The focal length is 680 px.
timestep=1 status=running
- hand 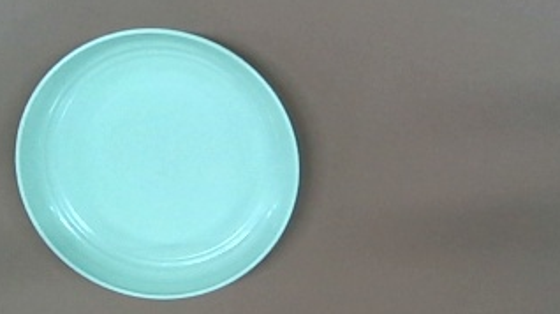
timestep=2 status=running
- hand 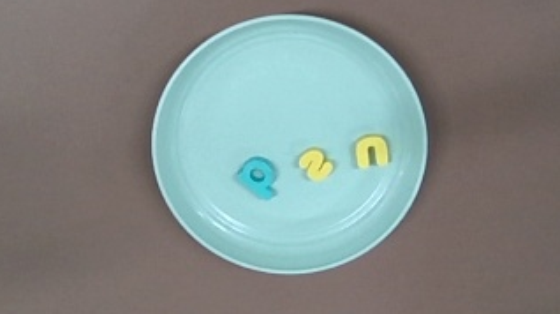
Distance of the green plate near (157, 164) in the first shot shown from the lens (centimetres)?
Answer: 50 cm
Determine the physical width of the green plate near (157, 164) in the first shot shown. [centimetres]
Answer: 20 cm
